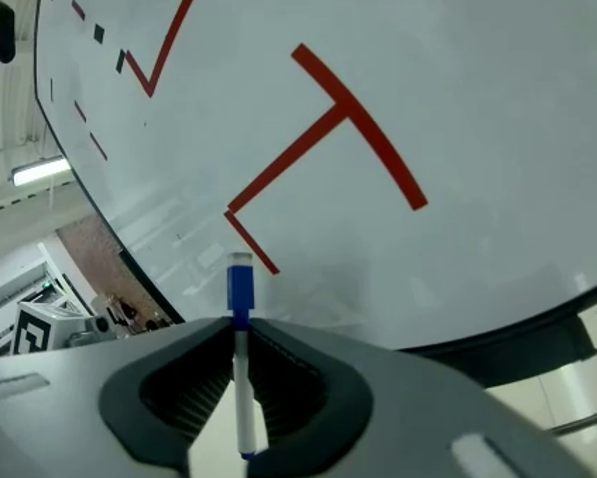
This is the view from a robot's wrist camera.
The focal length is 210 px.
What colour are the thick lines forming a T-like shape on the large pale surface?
The thick lines forming the T-like shape are red.
Length of the straight line joining the point at (321,250) and the spot @ (239,282)? A rough figure will do.
8 centimetres
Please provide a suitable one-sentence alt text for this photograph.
A gripper with dark fingers holds a slender blue and white object before a glossy white surface bearing red lines.
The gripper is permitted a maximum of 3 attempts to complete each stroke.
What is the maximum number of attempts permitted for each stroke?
A maximum of 3 attempts is permitted for each stroke.
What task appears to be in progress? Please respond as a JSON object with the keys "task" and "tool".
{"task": "drawing or writing on a whiteboard-like surface", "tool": "marker-like object with blue and white parts"}
